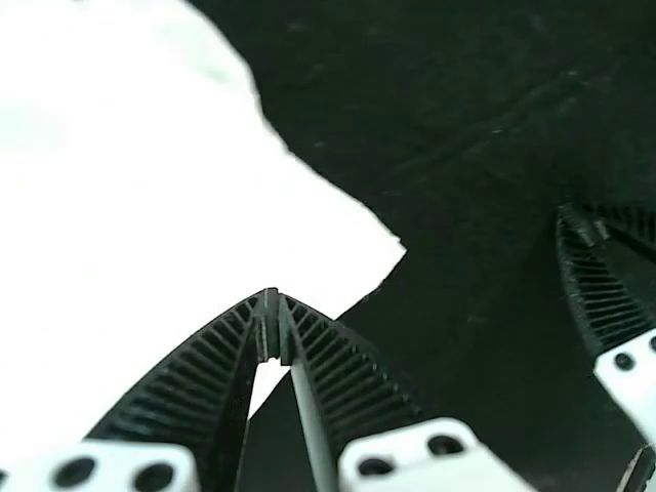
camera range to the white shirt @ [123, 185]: 18 cm.
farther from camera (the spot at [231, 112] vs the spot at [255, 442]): The spot at [255, 442].
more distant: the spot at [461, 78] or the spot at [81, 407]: The spot at [81, 407].
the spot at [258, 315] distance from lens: 13 cm.
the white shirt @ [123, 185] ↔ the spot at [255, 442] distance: 12 cm.
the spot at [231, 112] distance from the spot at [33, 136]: 8 cm.
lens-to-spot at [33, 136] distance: 18 cm.
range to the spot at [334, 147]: 17 cm.
